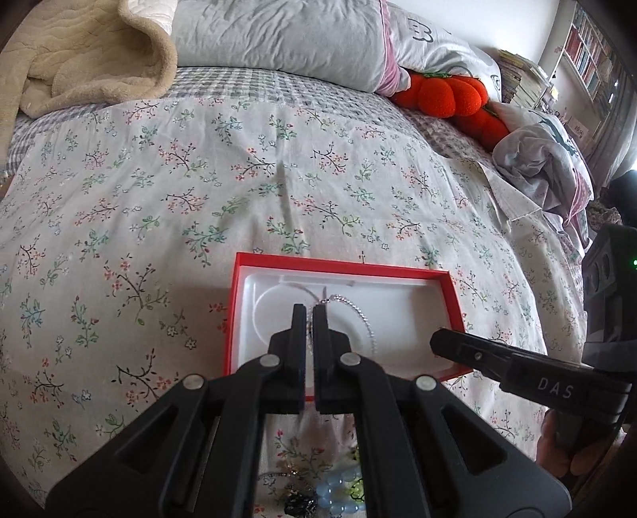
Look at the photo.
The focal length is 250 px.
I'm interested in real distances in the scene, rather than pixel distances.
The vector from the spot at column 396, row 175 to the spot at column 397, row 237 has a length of 14.4 centimetres.
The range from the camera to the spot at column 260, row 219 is 24.1 centimetres.
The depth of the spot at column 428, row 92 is 55.1 centimetres.
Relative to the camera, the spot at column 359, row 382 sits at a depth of 6.7 centimetres.
